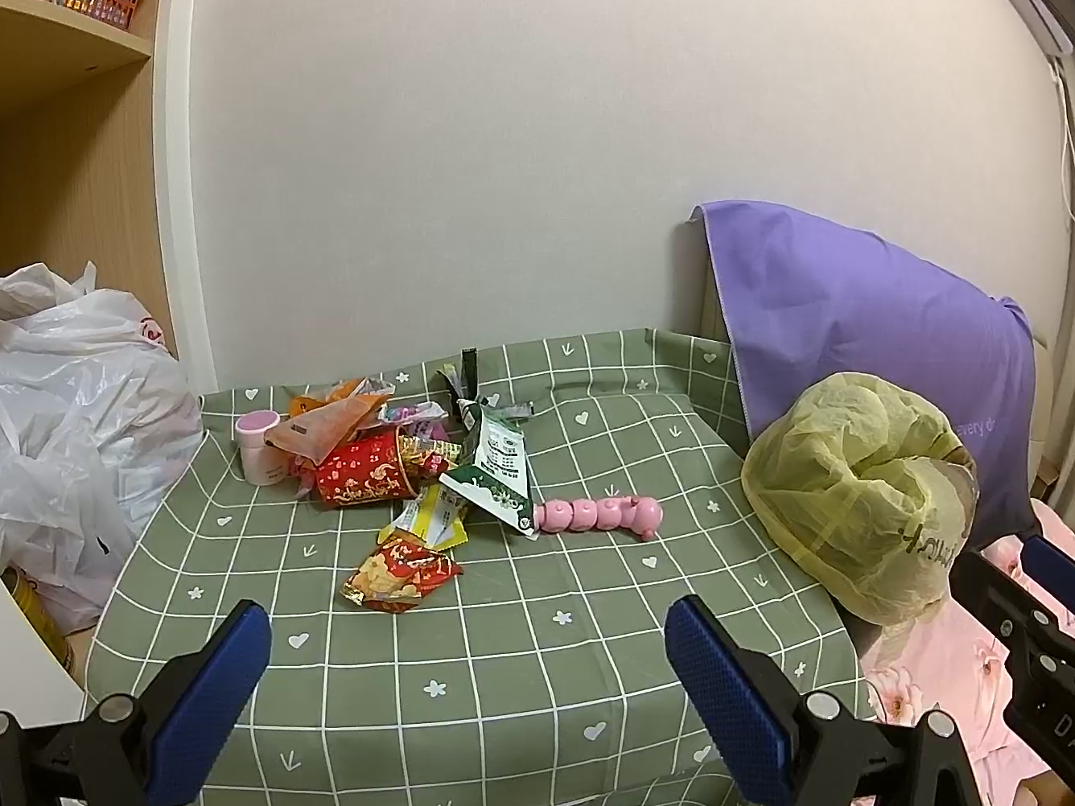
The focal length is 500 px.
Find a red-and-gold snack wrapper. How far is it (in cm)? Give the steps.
Pixel: (400, 573)
Opposite edges: (369, 608), (429, 550)
Span in pixels = √((429 - 369)² + (608 - 550)²) = 83 px
Real span ≈ 6.4 cm
Depth = focal length × real span / span in pixels = 500 × 6.4 / 83 = 38.6 cm
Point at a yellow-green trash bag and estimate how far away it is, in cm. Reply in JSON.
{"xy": [861, 482], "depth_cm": 28.9}
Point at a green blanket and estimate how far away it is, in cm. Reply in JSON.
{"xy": [521, 714], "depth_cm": 28.1}
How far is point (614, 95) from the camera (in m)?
0.412
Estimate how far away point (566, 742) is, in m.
0.281
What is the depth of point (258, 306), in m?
0.502
